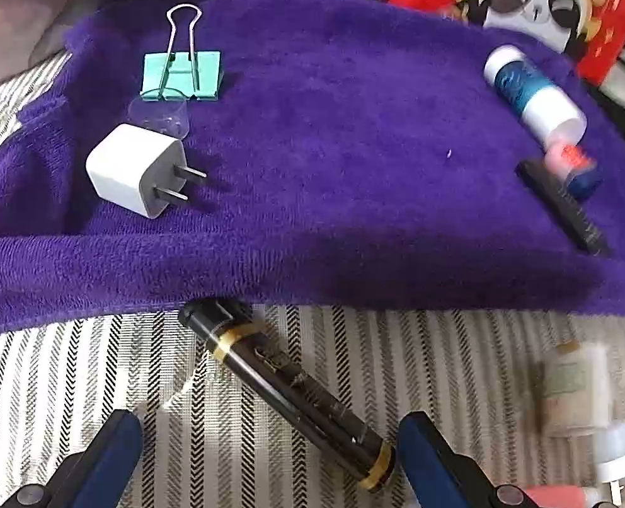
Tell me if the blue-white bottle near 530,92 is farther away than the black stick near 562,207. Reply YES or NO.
YES
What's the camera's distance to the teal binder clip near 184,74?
18.1 cm
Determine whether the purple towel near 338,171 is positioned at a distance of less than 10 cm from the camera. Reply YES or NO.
NO
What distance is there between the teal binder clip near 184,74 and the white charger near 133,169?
8.7 cm
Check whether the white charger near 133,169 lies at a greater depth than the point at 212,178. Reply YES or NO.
NO
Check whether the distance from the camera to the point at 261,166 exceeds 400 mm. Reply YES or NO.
NO
